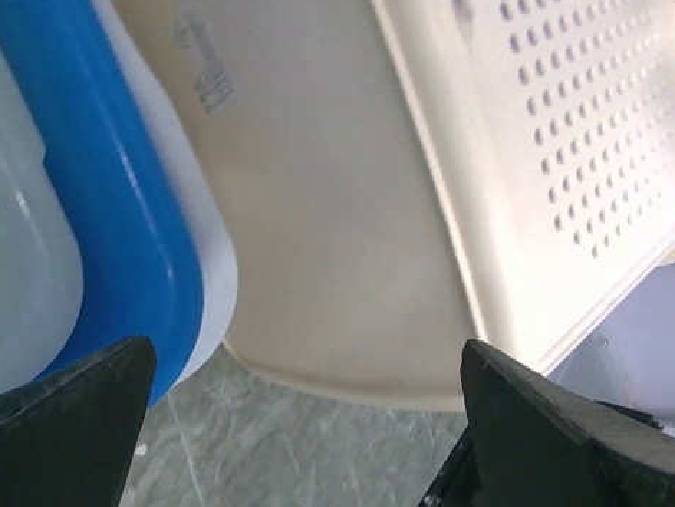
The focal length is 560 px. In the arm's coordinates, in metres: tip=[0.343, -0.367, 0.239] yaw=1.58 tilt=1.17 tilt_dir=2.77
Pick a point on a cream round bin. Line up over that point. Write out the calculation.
Cream round bin: pixel (454, 134)
Where the gripper would land: (193, 358)
Offset right in the picture ~ 0.037 m
Offset up in the picture ~ 0.067 m
Picture right, in the arm's axes = (cos(yaw), sin(yaw)) = (cos(1.58), sin(1.58)) = (-0.009, 1.000)
Picture up, in the arm's axes = (-sin(yaw), cos(yaw)) = (-1.000, -0.009)
Move = offset right * picture right + offset up * picture up = 0.037 * (-0.009, 1.000) + 0.067 * (-1.000, -0.009) = (-0.067, 0.036) m
Target = tip + move = (0.343, -0.367) + (-0.067, 0.036) = (0.276, -0.331) m
Distance to move = sqrt((-0.067)**2 + 0.036**2) = 0.076 m
Lined up before the move (within 0.02 m)? 0.076 >= 0.02, so no
